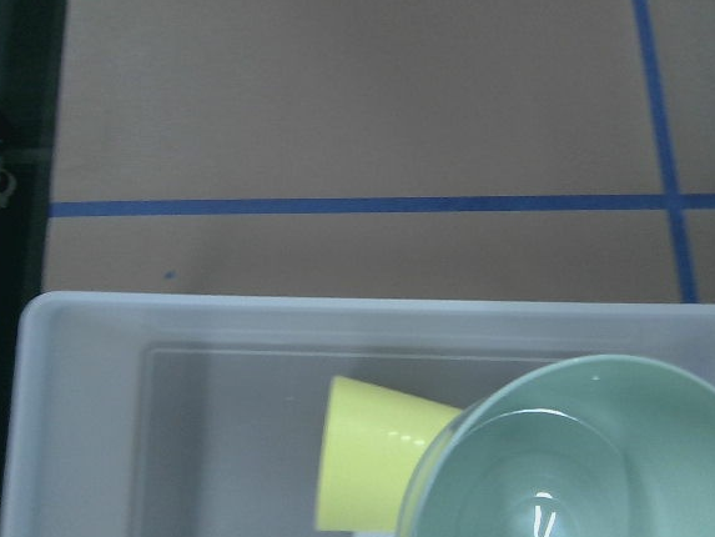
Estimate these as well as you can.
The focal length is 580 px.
Estimate depth: the surface at x=522, y=220.
14.4 inches.
What's the camera depth reading for the surface at x=422, y=156?
14.8 inches.
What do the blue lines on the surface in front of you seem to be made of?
Tape
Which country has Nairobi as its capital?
Kenya
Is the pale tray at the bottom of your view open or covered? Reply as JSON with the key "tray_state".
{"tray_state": "open"}
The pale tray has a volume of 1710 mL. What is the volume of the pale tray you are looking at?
1710 mL
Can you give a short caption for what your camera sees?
Pale green cup and yellow item by a tray
Out of the mint bowl at pixel x=584, y=466 and the point at pixel x=363, y=466, which is closer in?
The mint bowl.
Estimate the true distance between the mint bowl at pixel x=584, y=466 and the point at pixel x=363, y=466.
3.9 inches.
